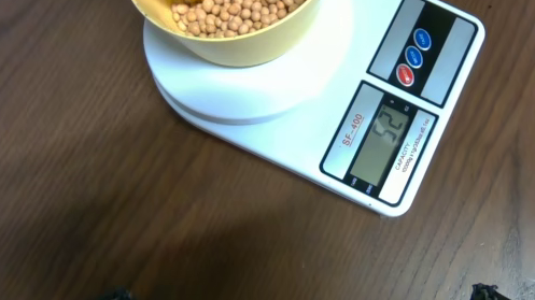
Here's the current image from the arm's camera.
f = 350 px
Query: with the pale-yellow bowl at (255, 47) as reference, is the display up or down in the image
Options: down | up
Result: down
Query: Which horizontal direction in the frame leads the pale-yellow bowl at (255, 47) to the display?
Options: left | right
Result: right
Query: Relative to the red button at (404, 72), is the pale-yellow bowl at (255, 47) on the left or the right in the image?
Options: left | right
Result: left
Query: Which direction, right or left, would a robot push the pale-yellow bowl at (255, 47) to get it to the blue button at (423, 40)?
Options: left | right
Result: right
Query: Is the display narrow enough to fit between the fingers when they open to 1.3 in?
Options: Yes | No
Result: Yes
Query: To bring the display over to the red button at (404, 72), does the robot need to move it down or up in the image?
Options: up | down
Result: up
